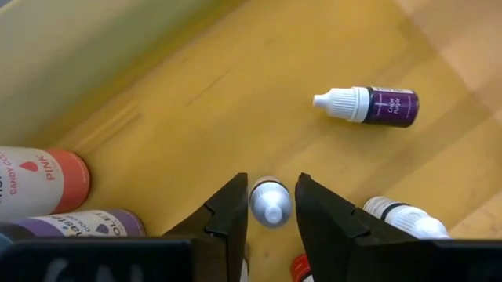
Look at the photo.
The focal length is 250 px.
In this shot, the vertical image direction of the small white-capped bottle near 271,204 with respect to the purple bottle near 366,105 is down.
If the small white-capped bottle near 271,204 were picked up and set down at the purple bottle near 366,105, it would have traveled across the image to the right.
